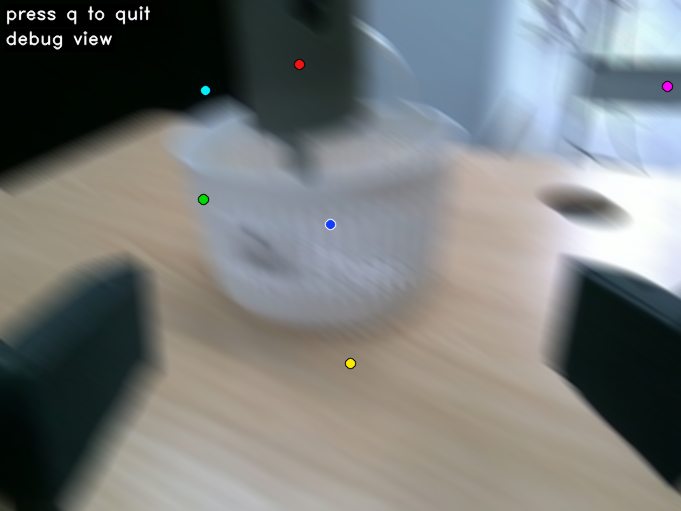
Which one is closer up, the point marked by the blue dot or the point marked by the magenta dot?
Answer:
The point marked by the blue dot, it seems.
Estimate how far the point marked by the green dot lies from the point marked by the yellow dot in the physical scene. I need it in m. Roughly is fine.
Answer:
Roughly 0.12 meters.
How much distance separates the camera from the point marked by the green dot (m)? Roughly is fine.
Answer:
Close to 0.24 meters.
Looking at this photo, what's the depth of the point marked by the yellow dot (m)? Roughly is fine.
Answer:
Maybe 0.25 meters.
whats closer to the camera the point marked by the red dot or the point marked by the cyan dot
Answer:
The point marked by the red dot, I think.
